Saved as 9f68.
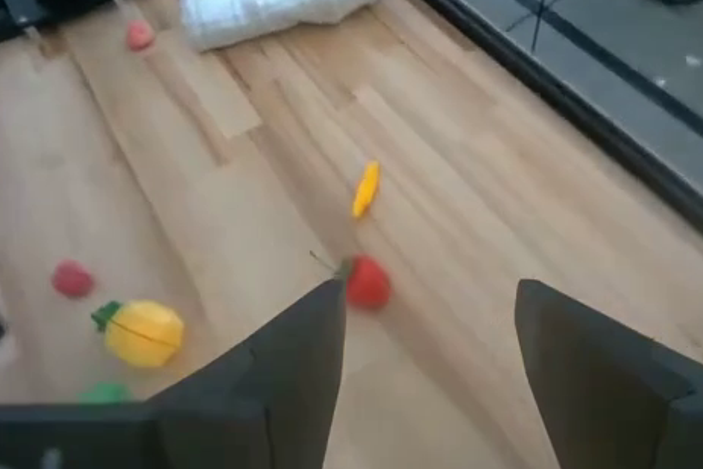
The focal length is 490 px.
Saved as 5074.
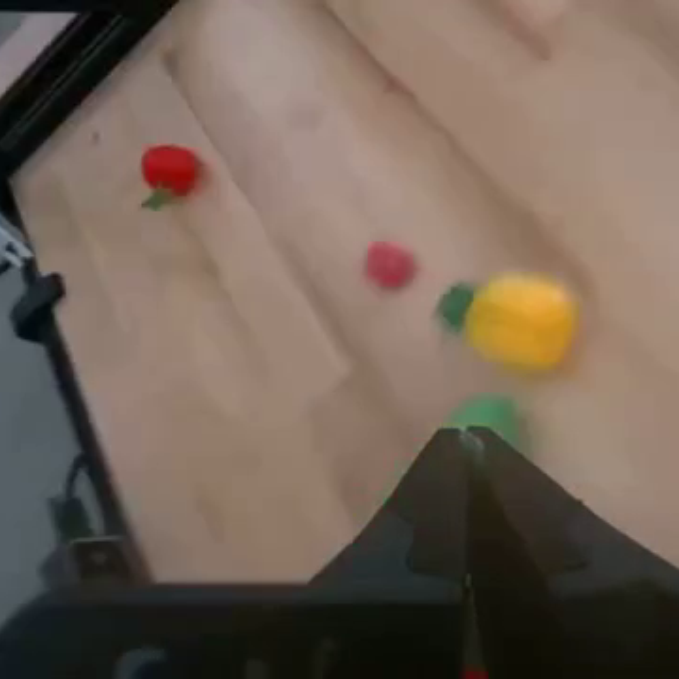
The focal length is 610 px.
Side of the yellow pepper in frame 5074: right.
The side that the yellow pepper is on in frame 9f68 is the left.
